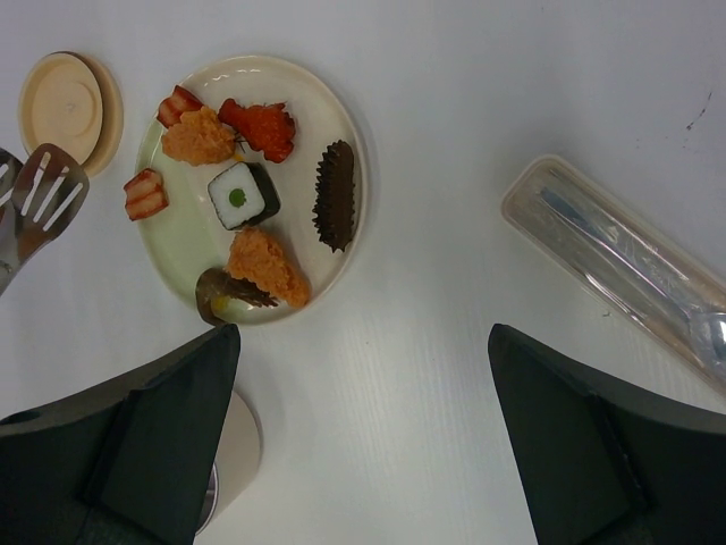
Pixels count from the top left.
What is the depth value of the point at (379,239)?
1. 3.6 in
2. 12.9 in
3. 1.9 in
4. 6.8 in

2.

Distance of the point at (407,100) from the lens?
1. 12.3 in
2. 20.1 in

1.

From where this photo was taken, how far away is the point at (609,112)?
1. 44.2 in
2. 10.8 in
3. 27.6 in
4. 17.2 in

2.

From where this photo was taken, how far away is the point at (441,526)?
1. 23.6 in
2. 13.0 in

2.

